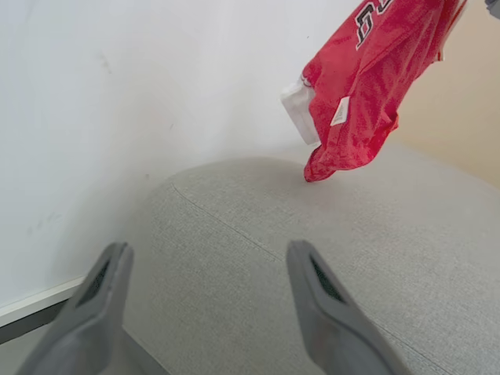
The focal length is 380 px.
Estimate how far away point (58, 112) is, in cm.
47.5
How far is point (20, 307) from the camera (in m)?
0.585
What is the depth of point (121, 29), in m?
0.484
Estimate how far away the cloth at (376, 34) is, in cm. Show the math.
Real size ~ 10.7 cm
Endpoints: (351, 14), (423, 72)
Size in pixels = sqrt((423 - 351)**2 + (72 - 14)**2) = 92 px
Distance = focal length * real size / size in pixels = 380 * 10.7 / 92 = 44.2 cm
